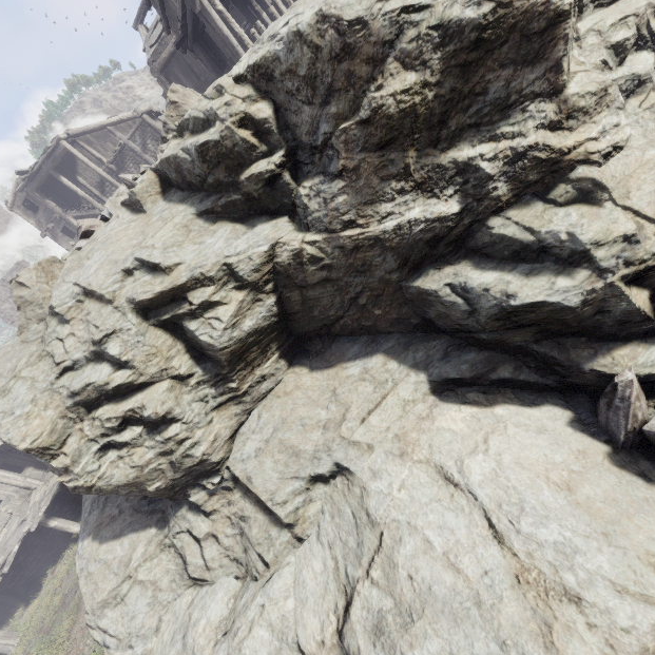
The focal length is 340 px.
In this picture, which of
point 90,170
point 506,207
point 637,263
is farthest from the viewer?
point 90,170

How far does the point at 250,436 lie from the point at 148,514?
3300 mm

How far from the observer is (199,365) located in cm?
565

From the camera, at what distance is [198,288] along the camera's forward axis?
16.6 feet

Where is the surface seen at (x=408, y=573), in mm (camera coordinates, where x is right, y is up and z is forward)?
(929, -2807, 3861)

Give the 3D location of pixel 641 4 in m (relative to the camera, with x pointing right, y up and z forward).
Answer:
(4.09, 4.19, 4.39)

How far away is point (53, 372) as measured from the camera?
18.3ft

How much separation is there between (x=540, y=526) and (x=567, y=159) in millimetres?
3935

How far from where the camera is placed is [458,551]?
147 inches

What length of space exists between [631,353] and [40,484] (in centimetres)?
2227

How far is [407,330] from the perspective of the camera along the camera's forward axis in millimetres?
5717

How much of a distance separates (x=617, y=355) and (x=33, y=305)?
355 inches

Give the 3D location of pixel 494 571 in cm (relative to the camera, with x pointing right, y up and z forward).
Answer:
(170, -248, 344)

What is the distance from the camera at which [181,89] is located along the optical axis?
9.33 metres

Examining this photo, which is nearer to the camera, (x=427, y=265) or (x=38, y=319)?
(x=427, y=265)

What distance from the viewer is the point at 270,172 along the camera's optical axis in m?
4.75

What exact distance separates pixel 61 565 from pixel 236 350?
18.7 meters

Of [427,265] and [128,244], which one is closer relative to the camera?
[427,265]

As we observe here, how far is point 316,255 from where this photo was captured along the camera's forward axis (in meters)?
4.94

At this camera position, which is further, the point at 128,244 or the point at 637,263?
the point at 128,244

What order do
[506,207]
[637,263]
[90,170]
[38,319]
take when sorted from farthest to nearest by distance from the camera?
1. [90,170]
2. [38,319]
3. [506,207]
4. [637,263]

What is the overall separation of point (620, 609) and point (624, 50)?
6233mm

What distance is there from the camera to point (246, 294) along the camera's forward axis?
5.20 metres
